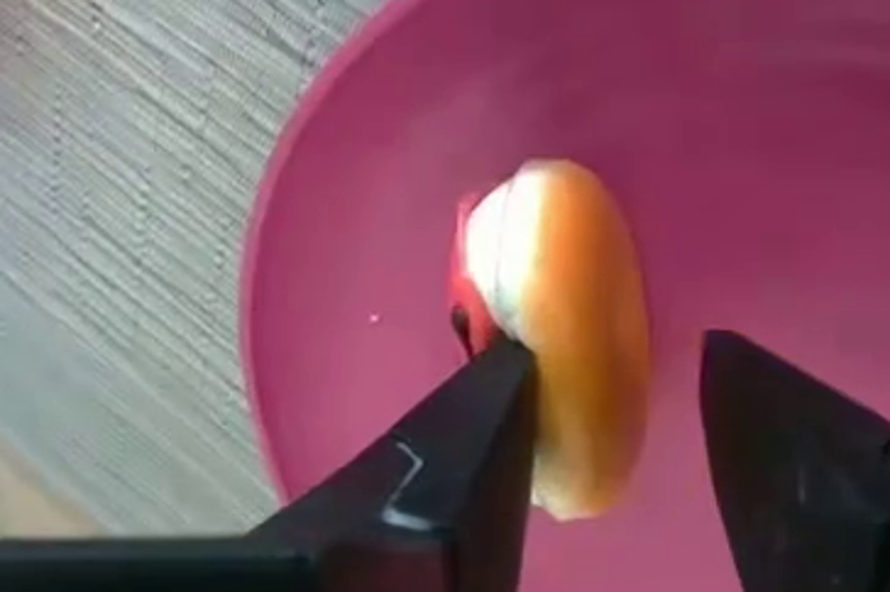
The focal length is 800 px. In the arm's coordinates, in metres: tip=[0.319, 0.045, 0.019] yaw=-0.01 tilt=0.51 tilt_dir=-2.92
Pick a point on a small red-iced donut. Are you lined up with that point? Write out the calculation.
Small red-iced donut: at (561, 331)
Where the gripper would land: (637, 379)
Gap right in the picture ~ -0.005 m
Gap up in the picture ~ 0.013 m
Picture right, in the arm's axes = (cos(yaw), sin(yaw)) = (cos(-0.01), sin(-0.01)) = (1.000, -0.010)
Picture up, in the arm's axes = (-sin(yaw), cos(yaw)) = (0.010, 1.000)
Move = gap right * picture right + gap up * picture up = -0.005 * (1.000, -0.010) + 0.013 * (0.010, 1.000) = (-0.005, 0.013) m
Goal = tip + move = (0.319, 0.045) + (-0.005, 0.013) = (0.314, 0.058) m
Length of the move = sqrt((-0.005)**2 + 0.013**2) = 0.014 m
Lined up (within 0.02 m)? 0.014 < 0.02, so yes
